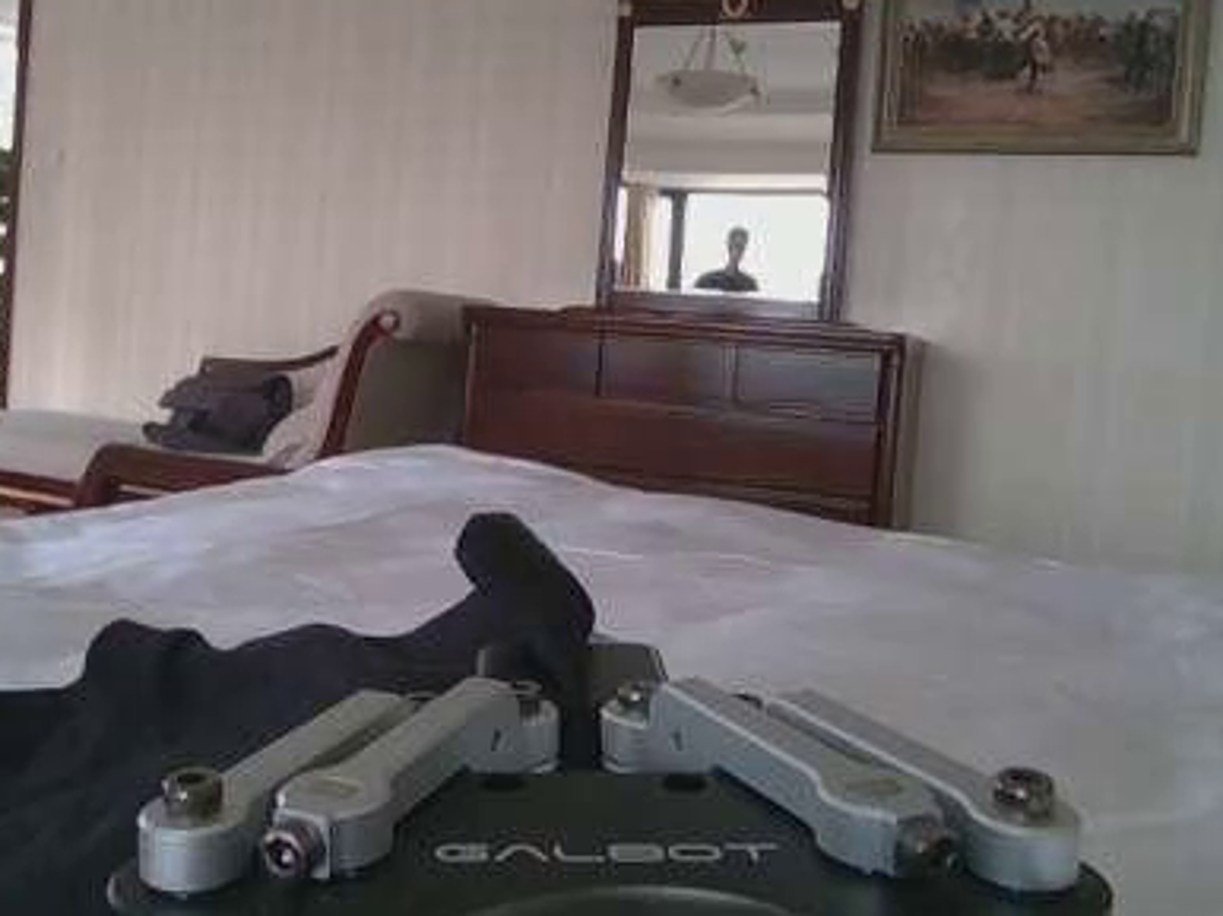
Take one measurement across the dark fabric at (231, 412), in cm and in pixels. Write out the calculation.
Real size ~ 36.0 cm
Opposite edges: (169, 412), (289, 412)
Apparent size = 289 - 169 = 120 px
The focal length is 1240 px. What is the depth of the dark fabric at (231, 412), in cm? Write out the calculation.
Depth = focal length * real size / apparent size = 1240 * 36.0 / 120 = 372.0 cm
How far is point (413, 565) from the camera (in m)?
1.010
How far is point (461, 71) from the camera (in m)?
3.931
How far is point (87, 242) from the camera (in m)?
4.544
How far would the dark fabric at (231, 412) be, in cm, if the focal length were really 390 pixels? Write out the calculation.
Depth = focal length * real size / apparent size = 390 * 36.0 / 120 = 117.0 cm
